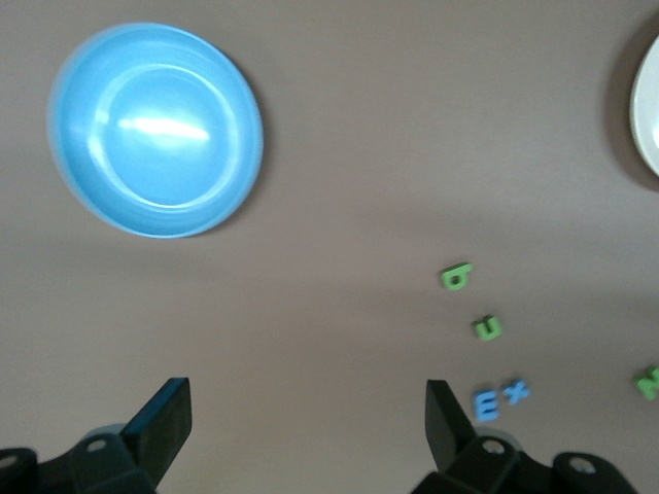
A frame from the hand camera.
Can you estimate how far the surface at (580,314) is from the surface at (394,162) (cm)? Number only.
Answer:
28
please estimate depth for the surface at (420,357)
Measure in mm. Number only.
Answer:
461
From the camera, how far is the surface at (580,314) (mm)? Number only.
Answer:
455
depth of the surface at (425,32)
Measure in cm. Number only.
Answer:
39
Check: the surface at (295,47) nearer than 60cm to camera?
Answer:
yes
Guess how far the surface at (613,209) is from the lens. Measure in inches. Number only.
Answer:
17
